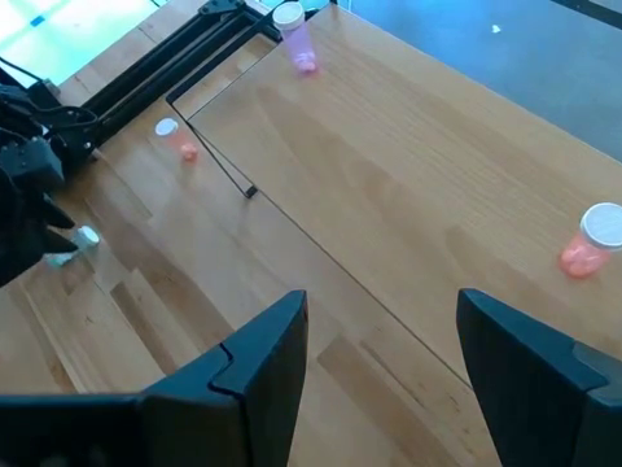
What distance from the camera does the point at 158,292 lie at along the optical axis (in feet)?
1.722

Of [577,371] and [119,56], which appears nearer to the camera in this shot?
[577,371]

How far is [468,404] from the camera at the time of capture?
38.4 centimetres

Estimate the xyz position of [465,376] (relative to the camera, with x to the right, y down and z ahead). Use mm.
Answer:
(98, 91, 258)

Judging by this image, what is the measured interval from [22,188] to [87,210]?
139 millimetres

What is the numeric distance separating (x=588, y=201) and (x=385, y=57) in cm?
22.0

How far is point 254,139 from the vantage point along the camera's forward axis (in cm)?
39.0

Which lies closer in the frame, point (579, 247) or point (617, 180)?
point (579, 247)

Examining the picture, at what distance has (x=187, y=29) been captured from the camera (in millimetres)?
696

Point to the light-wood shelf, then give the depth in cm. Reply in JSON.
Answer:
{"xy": [445, 195], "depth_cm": 31.9}

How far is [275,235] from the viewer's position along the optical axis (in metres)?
0.516

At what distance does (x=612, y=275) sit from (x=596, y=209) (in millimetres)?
71

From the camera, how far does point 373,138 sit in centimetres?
35.7

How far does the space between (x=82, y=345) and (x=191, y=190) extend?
228 millimetres

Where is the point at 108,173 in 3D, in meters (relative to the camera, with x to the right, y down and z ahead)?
(-0.290, -0.087, 0.633)

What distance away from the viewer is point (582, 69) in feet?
4.693

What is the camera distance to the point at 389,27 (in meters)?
1.760

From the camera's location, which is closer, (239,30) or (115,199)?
(115,199)
